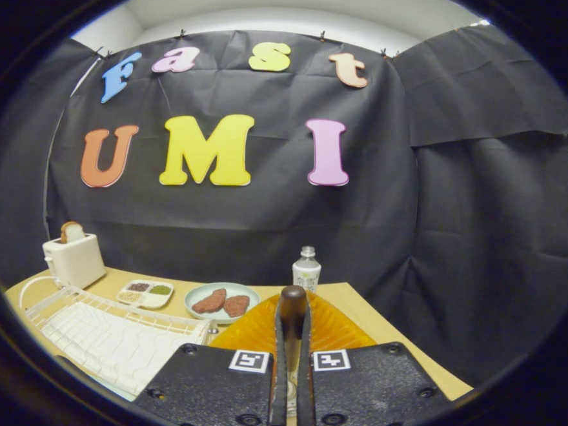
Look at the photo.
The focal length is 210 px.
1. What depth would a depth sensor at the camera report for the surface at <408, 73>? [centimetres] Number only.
72.1
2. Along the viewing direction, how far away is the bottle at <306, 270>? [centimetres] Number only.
39.6
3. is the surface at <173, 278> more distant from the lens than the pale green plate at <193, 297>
yes
